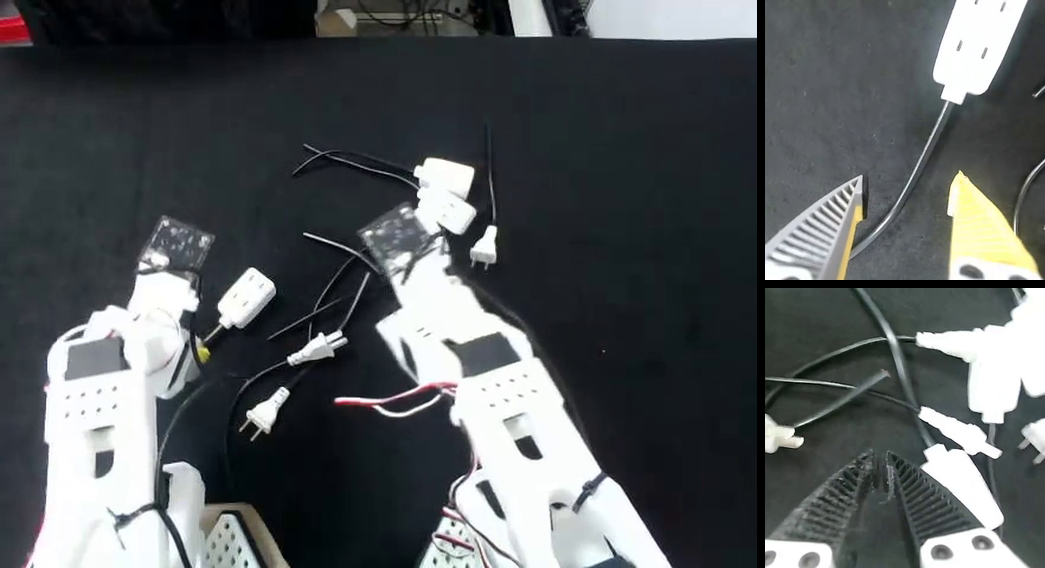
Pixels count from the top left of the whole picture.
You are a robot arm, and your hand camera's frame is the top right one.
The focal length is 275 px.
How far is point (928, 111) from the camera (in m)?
0.158
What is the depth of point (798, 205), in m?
0.180
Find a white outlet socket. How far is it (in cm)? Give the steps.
Position in the image: (979, 45)
Endpoints: (944, 34), (1004, 56)
Size in pixels = √((1004 − 944)² + (56 − 34)²) = 64 px
Actual size ≈ 2.9 cm
Distance from the camera = focal length × actual size / size in pixels = 275 × 2.9 / 64 = 12.5 cm
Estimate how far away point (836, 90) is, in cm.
16.8
